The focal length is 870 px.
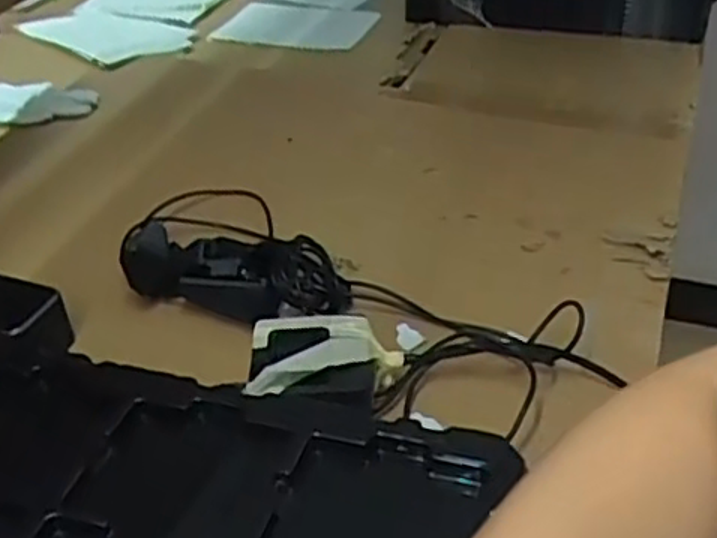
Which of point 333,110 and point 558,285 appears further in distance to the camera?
point 333,110

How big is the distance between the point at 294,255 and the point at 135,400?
0.227 metres

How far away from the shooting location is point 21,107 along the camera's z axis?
93.7cm

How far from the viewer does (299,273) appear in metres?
0.660

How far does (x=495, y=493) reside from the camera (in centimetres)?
42.6

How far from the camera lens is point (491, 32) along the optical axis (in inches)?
40.03

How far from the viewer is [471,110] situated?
90.0cm

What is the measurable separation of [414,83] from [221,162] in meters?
0.242

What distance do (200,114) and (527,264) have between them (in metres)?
0.409

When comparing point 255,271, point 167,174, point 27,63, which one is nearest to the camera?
point 255,271

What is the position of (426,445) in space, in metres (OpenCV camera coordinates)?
(0.035, 0.091, 0.451)

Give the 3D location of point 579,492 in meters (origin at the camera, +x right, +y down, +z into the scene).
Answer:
(0.084, 0.085, 0.333)

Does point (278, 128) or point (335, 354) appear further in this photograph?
point (278, 128)

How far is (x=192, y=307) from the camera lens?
2.162 ft

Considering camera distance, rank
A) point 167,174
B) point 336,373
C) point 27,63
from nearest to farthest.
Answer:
point 336,373, point 167,174, point 27,63

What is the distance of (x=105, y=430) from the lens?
476mm

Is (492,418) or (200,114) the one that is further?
(200,114)

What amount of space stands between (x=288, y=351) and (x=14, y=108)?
565 mm

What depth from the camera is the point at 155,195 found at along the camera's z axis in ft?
2.669

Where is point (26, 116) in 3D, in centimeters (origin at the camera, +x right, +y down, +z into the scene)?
(-35.7, -16.4, 92.5)

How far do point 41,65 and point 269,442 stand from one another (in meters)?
0.735

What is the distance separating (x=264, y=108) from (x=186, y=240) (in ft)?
0.789

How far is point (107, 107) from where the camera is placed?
94.0 centimetres
